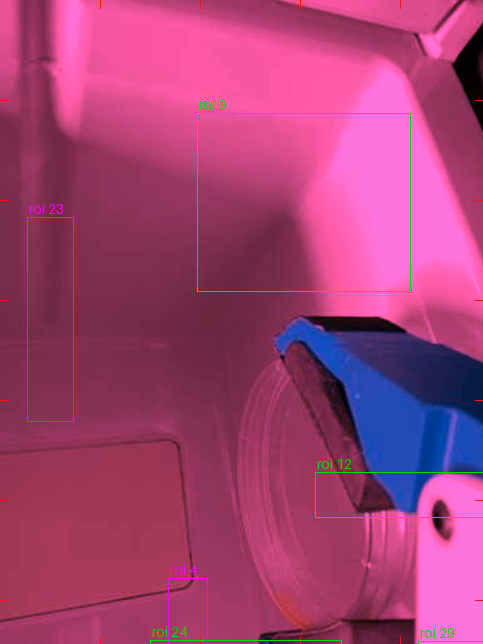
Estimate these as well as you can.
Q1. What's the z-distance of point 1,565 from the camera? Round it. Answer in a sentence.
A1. It's about 33 cm away.

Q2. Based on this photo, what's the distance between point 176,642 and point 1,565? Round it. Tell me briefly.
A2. Estimated: 12 cm.

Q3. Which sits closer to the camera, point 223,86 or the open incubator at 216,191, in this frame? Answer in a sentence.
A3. The closer one is point 223,86.

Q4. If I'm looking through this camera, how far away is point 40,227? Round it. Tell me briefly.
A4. About 30 cm from the camera.

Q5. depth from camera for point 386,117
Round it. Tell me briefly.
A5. Depth: 25 cm.

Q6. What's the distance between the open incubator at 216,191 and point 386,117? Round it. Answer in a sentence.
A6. I get 9 cm.

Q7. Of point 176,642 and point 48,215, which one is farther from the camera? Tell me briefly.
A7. Looks like point 176,642.

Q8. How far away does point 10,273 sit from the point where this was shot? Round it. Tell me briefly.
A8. Approximately 33 cm.

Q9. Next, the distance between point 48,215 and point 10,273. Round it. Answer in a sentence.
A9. That's roughly 6 cm.

